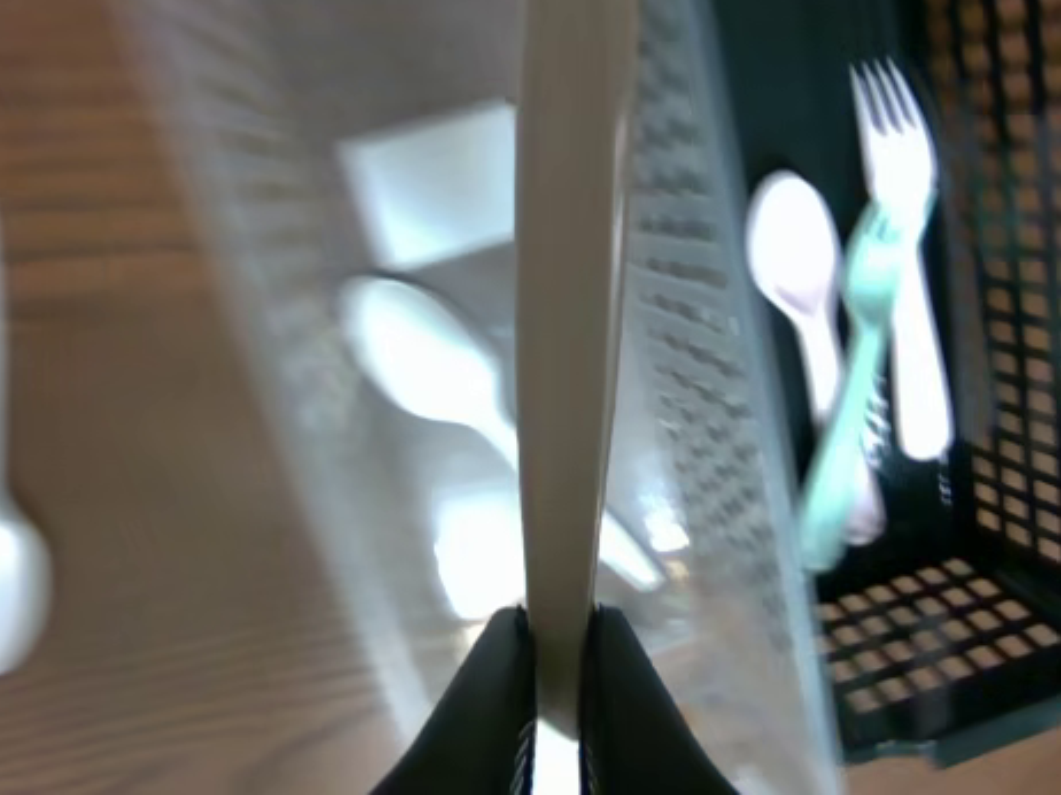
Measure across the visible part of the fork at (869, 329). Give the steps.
True size ≈ 17.3 cm
Endpoints: (849, 513), (899, 72)
Apparent size = √((899 - 849)² + (513 - 72)²) = 444 px
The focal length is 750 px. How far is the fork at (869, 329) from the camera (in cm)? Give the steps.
Distance from the camera = focal length · true size / apparent size = 750 · 17.3 / 444 = 29.2 cm
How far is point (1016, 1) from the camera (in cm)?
23.4
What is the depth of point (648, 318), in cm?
28.1
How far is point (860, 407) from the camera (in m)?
0.297
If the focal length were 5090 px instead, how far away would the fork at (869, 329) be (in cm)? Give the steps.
Distance from the camera = focal length · true size / apparent size = 5090 · 17.3 / 444 = 198.3 cm
